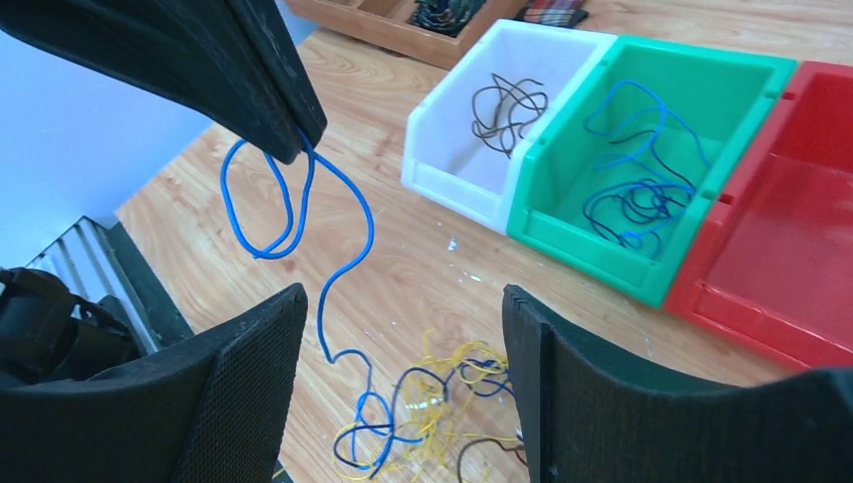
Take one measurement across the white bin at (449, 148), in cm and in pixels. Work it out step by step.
Actual span ~ 18.6 cm
Edges: (441, 203), (541, 25)
Span in the image = sqrt((541 - 441)**2 + (203 - 25)**2) = 204 px
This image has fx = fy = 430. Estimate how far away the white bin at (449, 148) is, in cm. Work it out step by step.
Depth = focal length * actual span / span in the image = 430 * 18.6 / 204 = 39.2 cm
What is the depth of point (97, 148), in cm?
61.7
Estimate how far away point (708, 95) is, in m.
0.328
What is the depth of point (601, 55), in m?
0.344
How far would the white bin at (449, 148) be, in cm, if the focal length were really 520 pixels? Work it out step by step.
Depth = focal length * actual span / span in the image = 520 * 18.6 / 204 = 47.4 cm
